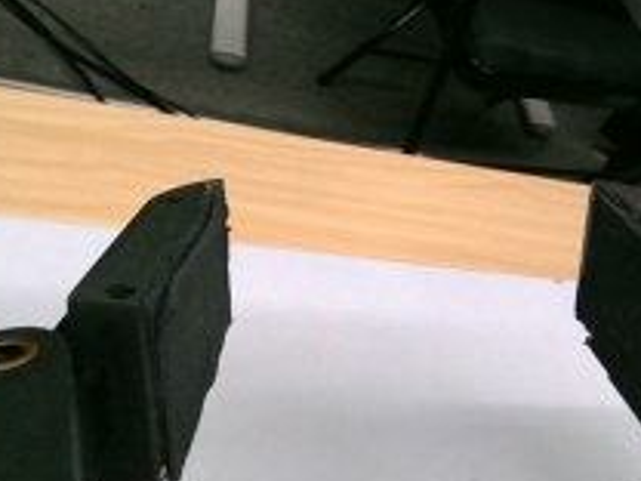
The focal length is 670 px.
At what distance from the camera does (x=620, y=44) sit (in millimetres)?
1038

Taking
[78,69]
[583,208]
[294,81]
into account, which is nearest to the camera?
[583,208]

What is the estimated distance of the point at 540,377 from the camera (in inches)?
12.59

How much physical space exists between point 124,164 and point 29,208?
0.05 m

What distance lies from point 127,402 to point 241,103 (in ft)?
4.29

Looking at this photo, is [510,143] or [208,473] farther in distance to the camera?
[510,143]

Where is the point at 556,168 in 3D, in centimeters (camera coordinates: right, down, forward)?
(53.8, -16.5, 148.9)

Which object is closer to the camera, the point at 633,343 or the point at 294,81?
the point at 633,343

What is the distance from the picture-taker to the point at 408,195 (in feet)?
1.30

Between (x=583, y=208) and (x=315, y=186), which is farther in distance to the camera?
(x=583, y=208)

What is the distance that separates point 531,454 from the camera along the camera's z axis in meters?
0.29

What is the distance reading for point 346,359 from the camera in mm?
295

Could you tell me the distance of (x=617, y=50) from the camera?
40.42 inches

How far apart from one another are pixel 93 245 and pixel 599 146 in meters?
1.48

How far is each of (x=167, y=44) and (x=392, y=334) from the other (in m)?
1.22

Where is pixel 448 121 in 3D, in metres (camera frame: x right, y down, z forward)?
(0.286, -0.265, 1.472)

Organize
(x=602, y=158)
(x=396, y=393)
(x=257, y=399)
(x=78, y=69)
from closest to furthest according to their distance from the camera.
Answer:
1. (x=257, y=399)
2. (x=396, y=393)
3. (x=78, y=69)
4. (x=602, y=158)

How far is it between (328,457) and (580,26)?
3.175 ft

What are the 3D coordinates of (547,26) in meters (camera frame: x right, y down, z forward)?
(0.347, -0.328, 0.997)

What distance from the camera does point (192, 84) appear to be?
52.70 inches

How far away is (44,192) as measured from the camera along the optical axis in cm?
32.4

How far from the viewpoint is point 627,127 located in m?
1.40

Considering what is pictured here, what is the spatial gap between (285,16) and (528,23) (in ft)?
2.37
